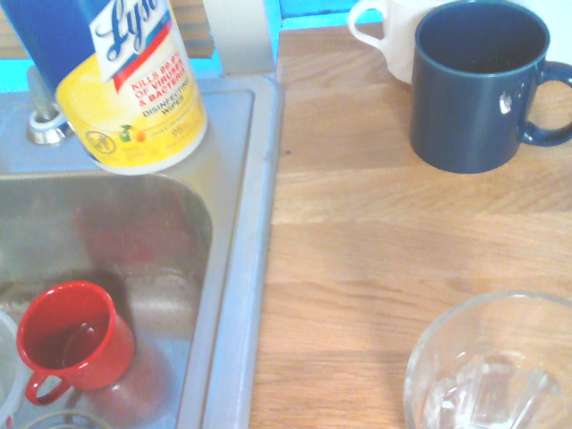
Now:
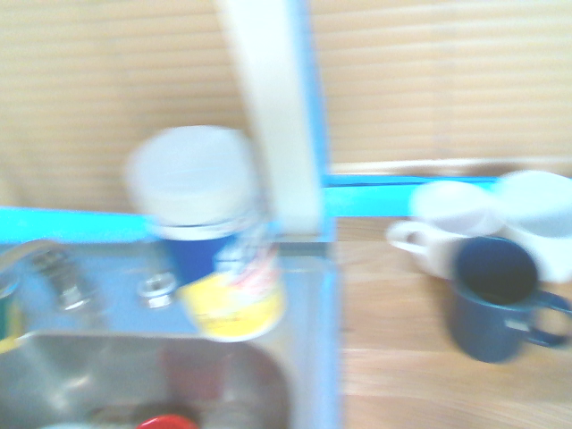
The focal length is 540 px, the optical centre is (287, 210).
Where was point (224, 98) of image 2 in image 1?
out of view
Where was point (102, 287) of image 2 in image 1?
out of view
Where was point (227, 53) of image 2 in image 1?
out of view
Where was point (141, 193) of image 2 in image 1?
out of view
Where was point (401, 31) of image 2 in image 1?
out of view
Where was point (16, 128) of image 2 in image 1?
out of view
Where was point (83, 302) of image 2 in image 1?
out of view
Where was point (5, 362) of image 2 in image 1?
out of view
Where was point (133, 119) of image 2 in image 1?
out of view
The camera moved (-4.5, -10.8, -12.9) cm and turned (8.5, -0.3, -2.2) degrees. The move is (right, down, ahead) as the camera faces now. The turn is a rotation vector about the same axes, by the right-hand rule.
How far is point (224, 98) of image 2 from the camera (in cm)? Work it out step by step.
Match in image 1: out of view, so can't triangulate
Depth by eye ≈ 63.4 cm
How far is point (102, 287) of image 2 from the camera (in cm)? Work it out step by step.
Match in image 1: out of view, so can't triangulate
Depth by eye ≈ 62.8 cm
